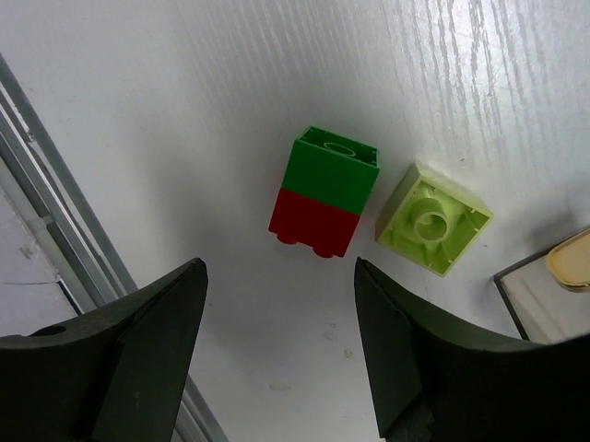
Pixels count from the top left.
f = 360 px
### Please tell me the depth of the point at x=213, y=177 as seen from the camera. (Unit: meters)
It's about 0.173 meters away.

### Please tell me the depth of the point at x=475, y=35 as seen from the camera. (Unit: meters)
It's about 0.129 meters away.

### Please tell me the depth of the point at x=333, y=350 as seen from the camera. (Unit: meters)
It's about 0.200 meters away.

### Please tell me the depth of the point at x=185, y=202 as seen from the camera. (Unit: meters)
It's about 0.181 meters away.

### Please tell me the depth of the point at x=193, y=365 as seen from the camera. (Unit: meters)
It's about 0.229 meters away.

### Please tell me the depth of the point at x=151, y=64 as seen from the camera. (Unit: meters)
It's about 0.157 meters away.

